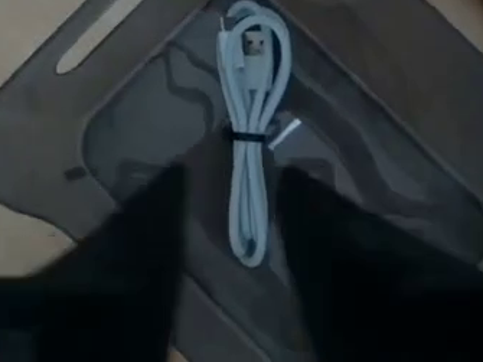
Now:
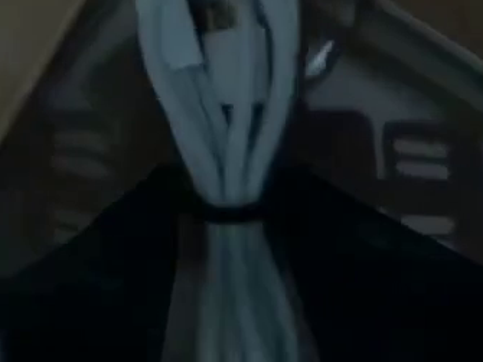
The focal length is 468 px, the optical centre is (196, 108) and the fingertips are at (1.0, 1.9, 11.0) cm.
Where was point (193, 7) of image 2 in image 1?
[244, 43]
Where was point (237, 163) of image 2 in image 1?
[255, 115]
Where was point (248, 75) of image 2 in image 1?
[265, 78]
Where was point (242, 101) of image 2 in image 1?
[261, 89]
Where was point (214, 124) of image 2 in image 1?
[246, 97]
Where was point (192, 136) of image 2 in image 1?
[238, 99]
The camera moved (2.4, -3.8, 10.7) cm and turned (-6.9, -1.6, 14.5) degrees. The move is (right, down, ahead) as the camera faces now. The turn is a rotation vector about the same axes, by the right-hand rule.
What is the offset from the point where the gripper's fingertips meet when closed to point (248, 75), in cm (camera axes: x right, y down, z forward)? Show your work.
In image 1: (265, 78)
Lens distortion: small
Without the rotation = (265, 78) rotated by (6.9, 1.6, -14.5) degrees = (262, 3)
Shift in y = 3 − 75 = -72 px
Pixels from centre = 3 − 108 = -105 px
Depth = (focal length × move down − pixels from centre × move ahead) / shift = (468 × (-3.8) − (-105) × 10.7) / (-72) = (-1778.4 − (-1123.5)) / (-72) = -654.9 / (-72) = 9.1 cm
Right of the camera = (x − centre x) × depth / focal length = (248 − 196) × 9.1 / 468 = 1.0 cm
Down from the camera = (y − centre y) × depth / focal length = (75 − 108) × 9.1 / 468 = -0.6 cm
Offset = (right, down, depth) − fingertips = (1.0, -0.6, 9.1) − (1.0, 1.9, 11.0) = (0.0, -2.5, -1.9) cm
Between the fingers? no
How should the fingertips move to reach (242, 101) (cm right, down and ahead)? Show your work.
In image 1: (261, 89)
Lens distortion: small
Without the rotation = (261, 89) rotated by (6.9, 1.6, -14.5) degrees = (261, 15)
Shift in y = 15 − 101 = -86 px
Pixels from centre = 15 − 108 = -93 px
Depth = (focal length × move down − pixels from centre × move ahead) / shift = (468 × (-3.8) − (-93) × 10.7) / (-86) = (-1778.4 − (-995.1)) / (-86) = -783.3 / (-86) = 9.1 cm
Right of the camera = (x − centre x) × depth / focal length = (242 − 196) × 9.1 / 468 = 0.9 cm
Down from the camera = (y − centre y) × depth / focal length = (101 − 108) × 9.1 / 468 = -0.1 cm
Offset = (right, down, depth) − fingertips = (0.9, -0.1, 9.1) − (1.0, 1.9, 11.0) = (-0.1, -2.0, -1.9) cm
Between the fingers? no
